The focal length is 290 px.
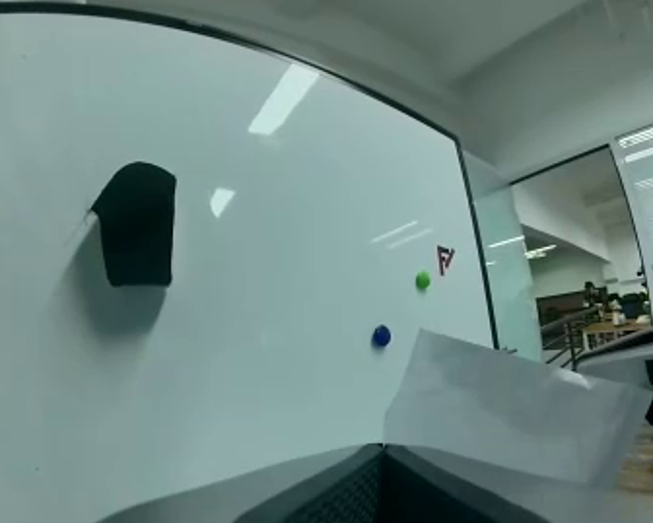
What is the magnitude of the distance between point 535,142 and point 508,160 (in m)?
0.295

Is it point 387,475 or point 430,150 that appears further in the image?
point 430,150

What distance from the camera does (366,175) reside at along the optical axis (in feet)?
1.524

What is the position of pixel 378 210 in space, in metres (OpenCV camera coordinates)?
(0.079, -0.081, 0.459)

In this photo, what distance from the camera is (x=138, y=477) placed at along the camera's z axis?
214mm

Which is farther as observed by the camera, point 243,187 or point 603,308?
point 603,308

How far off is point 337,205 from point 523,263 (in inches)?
100.29

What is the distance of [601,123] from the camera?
163.4 centimetres

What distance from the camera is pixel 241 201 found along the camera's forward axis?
343 mm

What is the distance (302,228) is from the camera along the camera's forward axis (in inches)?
14.88

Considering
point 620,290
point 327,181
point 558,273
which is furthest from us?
point 558,273

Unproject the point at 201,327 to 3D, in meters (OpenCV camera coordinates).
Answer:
(-0.126, 0.063, 0.286)

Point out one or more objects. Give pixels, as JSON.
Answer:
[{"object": "sheet", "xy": [514, 401]}]

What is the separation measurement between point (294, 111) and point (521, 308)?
7.893ft

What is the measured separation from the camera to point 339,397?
341 mm

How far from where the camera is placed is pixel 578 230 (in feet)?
6.675

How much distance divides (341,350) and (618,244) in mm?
2786

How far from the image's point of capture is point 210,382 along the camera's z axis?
275 mm
